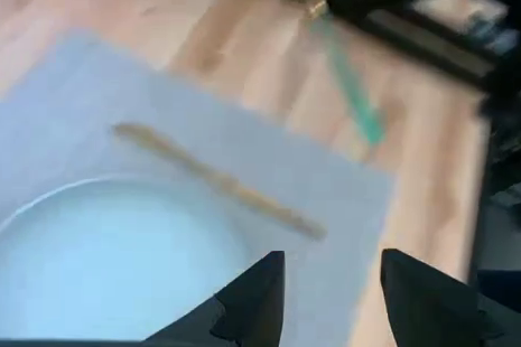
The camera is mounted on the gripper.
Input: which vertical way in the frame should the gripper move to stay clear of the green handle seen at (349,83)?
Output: down
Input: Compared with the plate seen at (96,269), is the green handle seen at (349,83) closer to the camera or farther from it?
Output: farther
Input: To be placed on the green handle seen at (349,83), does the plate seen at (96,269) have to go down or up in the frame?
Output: up
